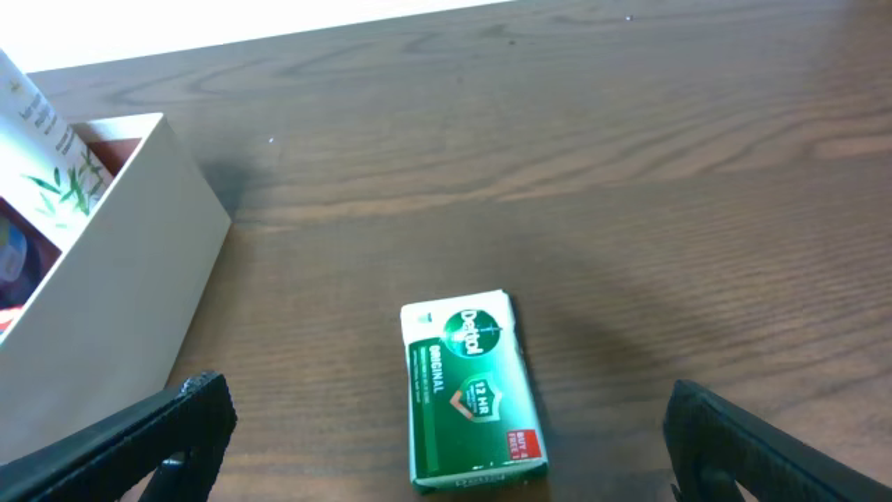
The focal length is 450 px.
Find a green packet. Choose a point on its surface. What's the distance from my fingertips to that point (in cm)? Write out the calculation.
Where the fingertips would meet: pixel (441, 415), depth ≈ 9.5 cm
Green packet: pixel (475, 432), depth ≈ 18.7 cm
Ahead = object depth - fingertip depth = 18.7 - 9.5 = 9.2 cm
Right of the fingertips ≈ 1.4 cm
Down from the fingertips ≈ 4.1 cm
Distance = √(ahead² + right² + down²) = √(9.2² + 1.4² + 4.1²) = 10.2 cm
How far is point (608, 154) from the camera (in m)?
0.335
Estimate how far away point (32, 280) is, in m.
0.304
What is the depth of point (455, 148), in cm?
35.9
